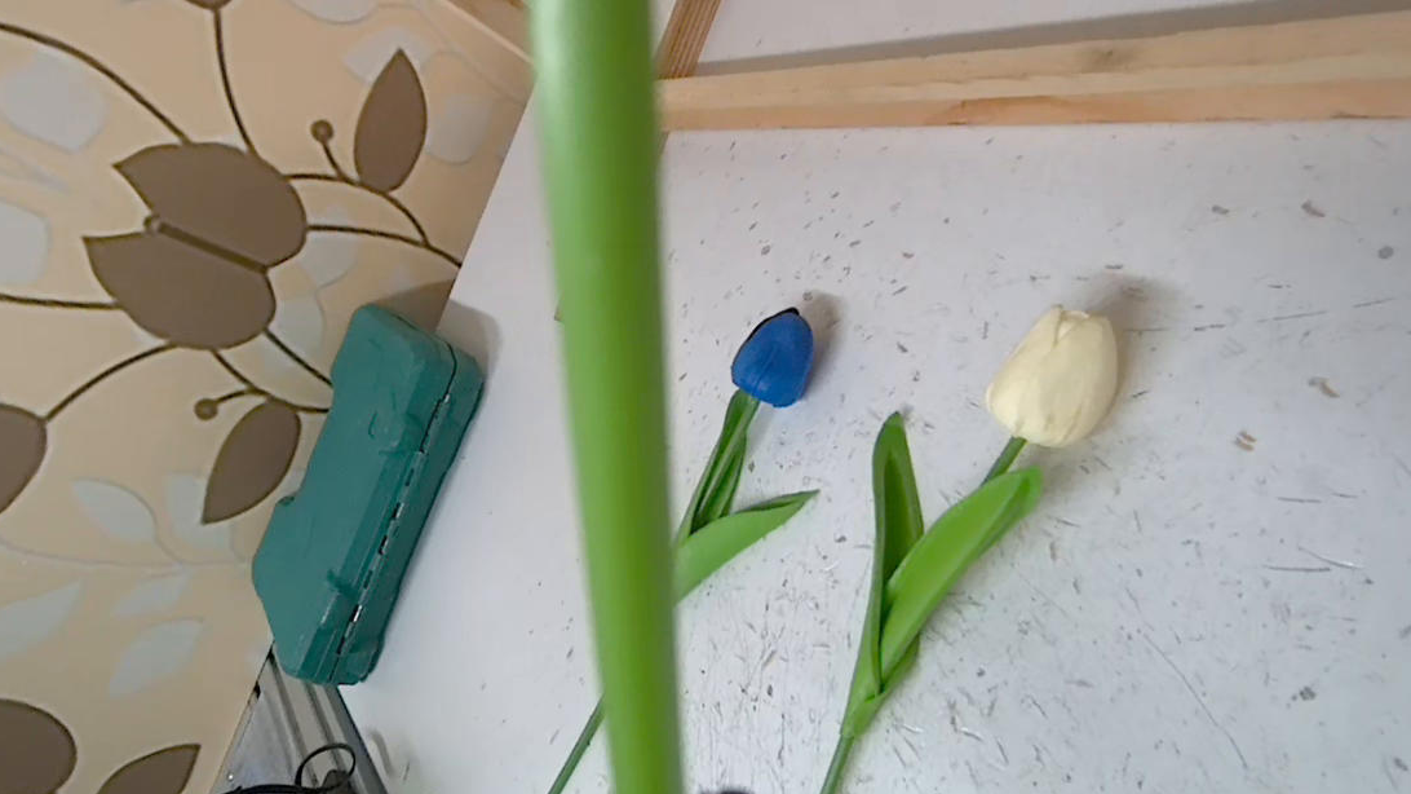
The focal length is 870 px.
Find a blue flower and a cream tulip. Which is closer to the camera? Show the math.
Blue flower: pixel (772, 364), depth ≈ 37.6 cm
Cream tulip: pixel (1048, 396), depth ≈ 27.5 cm
Depths: 27.5 < 37.6
Answer: cream tulip
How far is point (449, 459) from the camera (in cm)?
63.1
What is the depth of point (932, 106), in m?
0.356
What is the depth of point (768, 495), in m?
0.392
